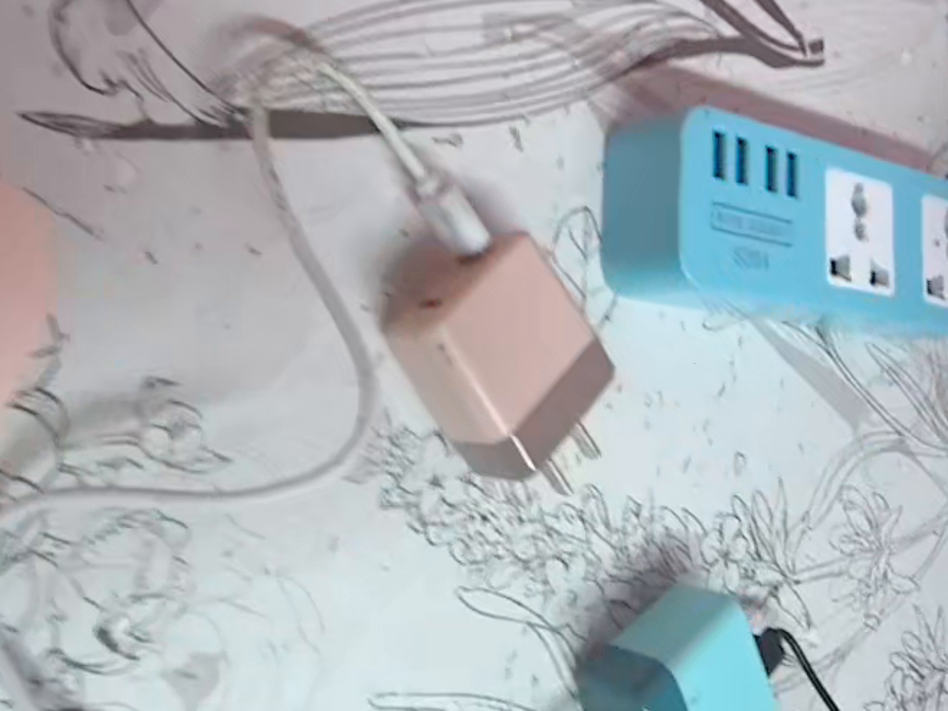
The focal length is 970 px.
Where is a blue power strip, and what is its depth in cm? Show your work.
Location: (754, 219)
Opposite edges: (793, 317), (816, 140)
Size in the image = √((816 - 793)² + (317 - 140)²) = 178 px
Real size ≈ 5.2 cm
Distance from the camera = focal length × real size / size in the image = 970 × 5.2 / 178 = 28.3 cm
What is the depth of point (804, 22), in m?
0.349
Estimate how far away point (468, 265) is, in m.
0.244
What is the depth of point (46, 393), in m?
0.203
